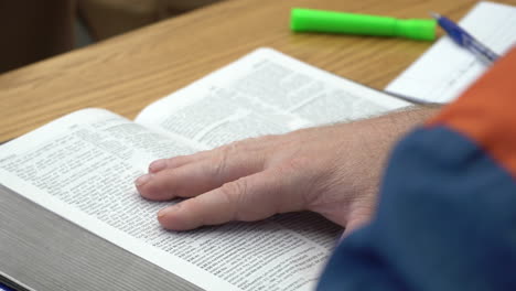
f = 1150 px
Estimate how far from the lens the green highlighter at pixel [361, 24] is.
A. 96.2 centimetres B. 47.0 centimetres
A. 96.2 centimetres
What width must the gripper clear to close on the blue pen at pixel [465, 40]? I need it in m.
0.012 metres
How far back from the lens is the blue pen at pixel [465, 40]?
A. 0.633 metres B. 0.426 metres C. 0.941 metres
C. 0.941 metres
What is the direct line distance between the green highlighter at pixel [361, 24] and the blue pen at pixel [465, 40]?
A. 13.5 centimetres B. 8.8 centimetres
B. 8.8 centimetres
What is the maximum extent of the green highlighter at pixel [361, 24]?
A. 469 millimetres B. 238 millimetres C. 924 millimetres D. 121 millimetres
D. 121 millimetres
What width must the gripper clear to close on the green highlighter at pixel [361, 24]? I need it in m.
0.016 metres
